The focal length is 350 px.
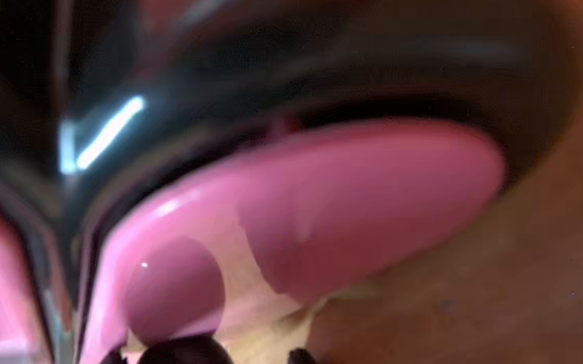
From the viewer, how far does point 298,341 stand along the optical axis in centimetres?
10.9

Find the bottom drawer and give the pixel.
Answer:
[311, 201]

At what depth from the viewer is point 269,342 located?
122mm

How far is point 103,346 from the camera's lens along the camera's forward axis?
0.081m

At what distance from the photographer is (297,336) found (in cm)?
10.9

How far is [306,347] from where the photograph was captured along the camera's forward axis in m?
0.105
